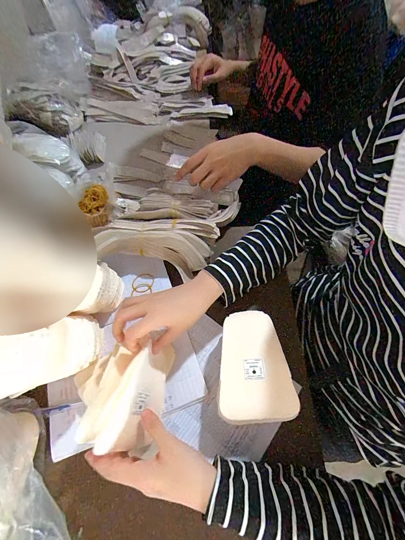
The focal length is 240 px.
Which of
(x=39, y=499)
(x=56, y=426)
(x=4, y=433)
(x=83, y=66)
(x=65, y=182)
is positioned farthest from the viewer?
(x=83, y=66)

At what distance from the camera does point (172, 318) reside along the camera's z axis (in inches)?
13.30

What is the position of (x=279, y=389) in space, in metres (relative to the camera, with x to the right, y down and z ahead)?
(0.104, 0.161, 0.324)

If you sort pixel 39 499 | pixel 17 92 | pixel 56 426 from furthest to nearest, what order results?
pixel 17 92 → pixel 56 426 → pixel 39 499

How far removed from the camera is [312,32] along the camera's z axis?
0.55 metres

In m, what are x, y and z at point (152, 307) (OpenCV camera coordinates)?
(-0.070, 0.053, 0.334)

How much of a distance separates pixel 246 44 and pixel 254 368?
1.68 meters

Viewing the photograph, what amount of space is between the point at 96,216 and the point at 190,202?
192 millimetres

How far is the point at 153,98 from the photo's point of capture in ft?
2.35

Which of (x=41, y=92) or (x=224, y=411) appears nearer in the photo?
(x=224, y=411)

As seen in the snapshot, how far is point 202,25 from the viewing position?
0.84 m

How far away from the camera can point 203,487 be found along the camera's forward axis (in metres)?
0.26

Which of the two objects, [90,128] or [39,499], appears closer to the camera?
[39,499]

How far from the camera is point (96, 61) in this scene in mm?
799

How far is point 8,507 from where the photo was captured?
0.938 ft

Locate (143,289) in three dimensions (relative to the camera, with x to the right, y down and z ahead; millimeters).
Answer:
(-114, 37, 458)

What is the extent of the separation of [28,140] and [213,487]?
65.8 cm

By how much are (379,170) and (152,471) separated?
40.8 centimetres

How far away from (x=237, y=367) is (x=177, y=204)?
1.060 feet

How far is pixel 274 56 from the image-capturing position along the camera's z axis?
0.61m

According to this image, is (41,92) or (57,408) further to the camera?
(41,92)

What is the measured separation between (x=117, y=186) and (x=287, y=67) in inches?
20.38

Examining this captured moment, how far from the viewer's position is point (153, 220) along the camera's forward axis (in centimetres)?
47.0
